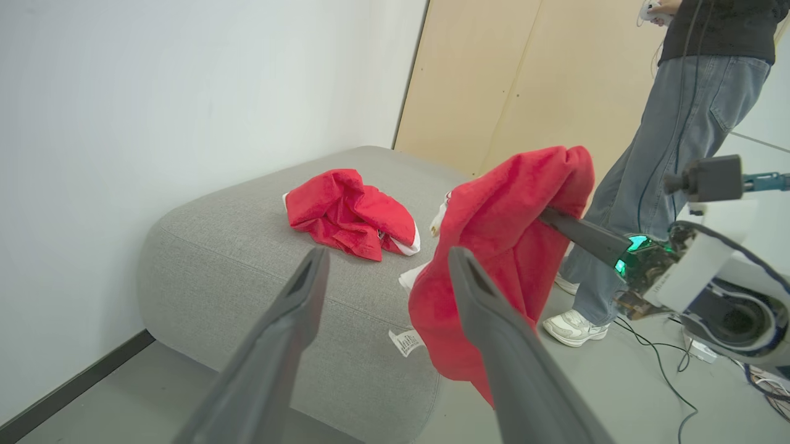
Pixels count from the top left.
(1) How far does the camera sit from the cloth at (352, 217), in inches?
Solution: Its depth is about 18.6 inches.
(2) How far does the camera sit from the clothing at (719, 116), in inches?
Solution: Its depth is about 23.4 inches.
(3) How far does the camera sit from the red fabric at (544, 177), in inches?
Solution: Its depth is about 7.6 inches.
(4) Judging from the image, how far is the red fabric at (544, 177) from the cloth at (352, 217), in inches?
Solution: roughly 12.8 inches
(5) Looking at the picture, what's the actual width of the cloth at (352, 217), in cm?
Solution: Looks like 11.1 centimetres.
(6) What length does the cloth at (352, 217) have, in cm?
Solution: close to 21.0 centimetres
